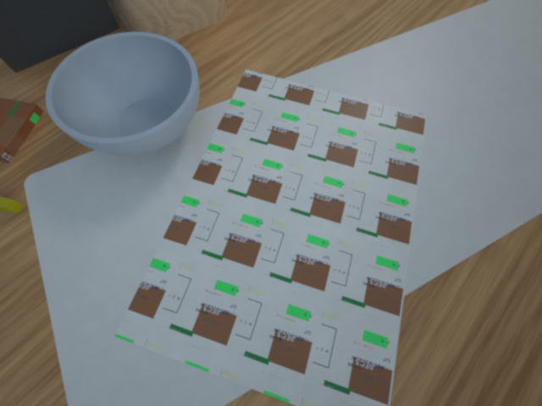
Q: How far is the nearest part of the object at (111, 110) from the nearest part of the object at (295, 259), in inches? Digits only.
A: 1
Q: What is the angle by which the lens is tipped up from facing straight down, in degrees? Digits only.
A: 23
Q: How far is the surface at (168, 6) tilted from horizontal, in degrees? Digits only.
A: 90
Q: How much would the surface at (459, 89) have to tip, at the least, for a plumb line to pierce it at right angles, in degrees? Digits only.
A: 0
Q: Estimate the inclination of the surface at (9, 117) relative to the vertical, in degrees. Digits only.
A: 90
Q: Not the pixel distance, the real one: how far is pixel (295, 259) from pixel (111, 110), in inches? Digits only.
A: 10
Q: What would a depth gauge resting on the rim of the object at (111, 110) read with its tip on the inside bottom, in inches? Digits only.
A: 2
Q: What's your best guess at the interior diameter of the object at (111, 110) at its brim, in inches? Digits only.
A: 5
